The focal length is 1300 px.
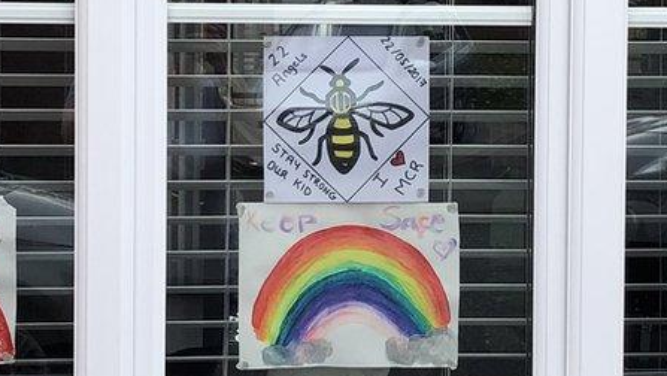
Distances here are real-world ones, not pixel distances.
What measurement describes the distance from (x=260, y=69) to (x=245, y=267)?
1.27ft

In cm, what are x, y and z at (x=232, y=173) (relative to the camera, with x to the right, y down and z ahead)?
(-20, -3, 252)

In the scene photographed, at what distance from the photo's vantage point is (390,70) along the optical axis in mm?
2530

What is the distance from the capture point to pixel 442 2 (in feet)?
8.29

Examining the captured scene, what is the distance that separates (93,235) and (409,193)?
61 cm

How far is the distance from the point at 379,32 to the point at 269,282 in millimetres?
532

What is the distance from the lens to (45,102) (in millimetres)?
2467

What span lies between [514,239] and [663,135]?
0.36 m

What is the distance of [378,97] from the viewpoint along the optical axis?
253 centimetres

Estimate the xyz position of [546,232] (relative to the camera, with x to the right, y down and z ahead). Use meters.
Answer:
(0.41, 0.08, 2.51)

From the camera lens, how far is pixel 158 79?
246 cm

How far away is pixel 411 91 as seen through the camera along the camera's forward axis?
99.8 inches

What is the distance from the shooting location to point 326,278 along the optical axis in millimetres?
2543

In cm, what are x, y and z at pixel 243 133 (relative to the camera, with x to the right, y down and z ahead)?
(-17, -11, 252)

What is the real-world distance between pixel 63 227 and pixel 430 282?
72 centimetres

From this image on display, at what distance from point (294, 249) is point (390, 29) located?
468 mm

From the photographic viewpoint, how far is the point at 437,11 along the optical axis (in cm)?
253

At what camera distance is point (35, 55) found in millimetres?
2462
